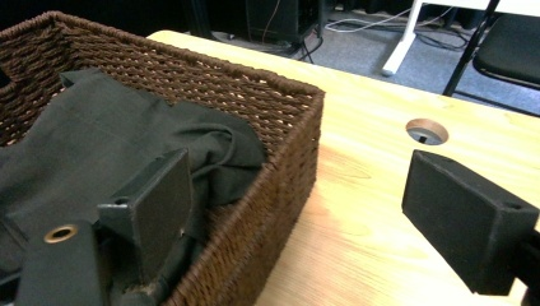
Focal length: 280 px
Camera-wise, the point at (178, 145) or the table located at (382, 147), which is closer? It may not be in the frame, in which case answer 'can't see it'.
point at (178, 145)
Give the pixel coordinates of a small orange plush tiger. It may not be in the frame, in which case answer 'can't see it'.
can't see it
